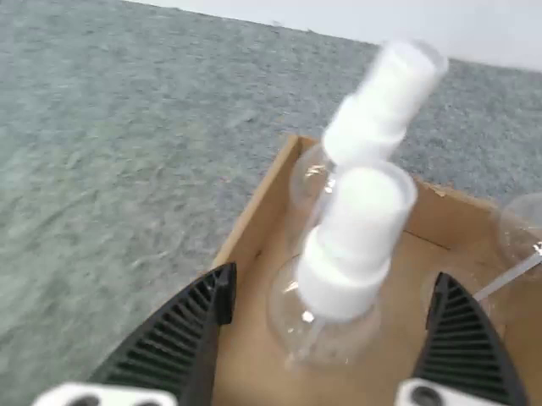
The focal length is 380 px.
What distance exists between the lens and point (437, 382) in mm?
81

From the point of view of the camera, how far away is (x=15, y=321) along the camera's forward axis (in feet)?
0.848

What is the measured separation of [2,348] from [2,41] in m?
0.358

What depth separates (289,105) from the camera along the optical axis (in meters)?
0.387

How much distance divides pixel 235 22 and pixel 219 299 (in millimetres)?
429

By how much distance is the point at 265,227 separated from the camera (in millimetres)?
286

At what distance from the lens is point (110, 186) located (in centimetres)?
32.5

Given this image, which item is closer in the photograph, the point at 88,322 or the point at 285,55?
the point at 88,322

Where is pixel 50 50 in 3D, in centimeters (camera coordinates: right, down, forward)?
(-24.8, -16.7, 41.6)

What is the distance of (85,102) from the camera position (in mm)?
374

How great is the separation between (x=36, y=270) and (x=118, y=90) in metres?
0.194

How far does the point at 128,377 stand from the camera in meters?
0.081

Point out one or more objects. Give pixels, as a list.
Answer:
- capped bottle (356, 228)

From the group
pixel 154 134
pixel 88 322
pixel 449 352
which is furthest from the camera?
pixel 154 134

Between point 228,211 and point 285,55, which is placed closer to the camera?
point 228,211

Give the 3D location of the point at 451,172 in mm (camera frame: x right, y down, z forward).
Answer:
(167, -30, 370)

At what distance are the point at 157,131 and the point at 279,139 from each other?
0.115m

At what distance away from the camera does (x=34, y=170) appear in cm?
32.9
